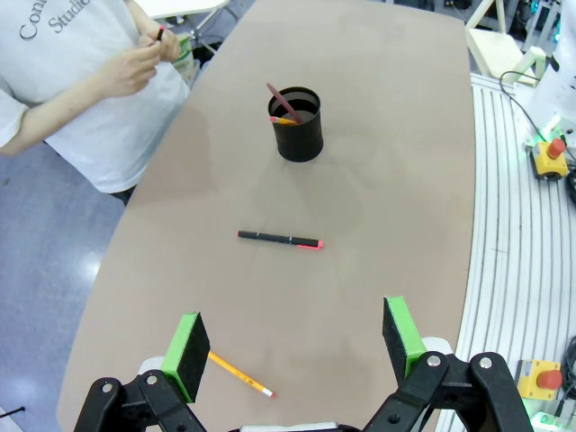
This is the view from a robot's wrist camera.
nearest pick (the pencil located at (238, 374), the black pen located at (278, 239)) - the pencil
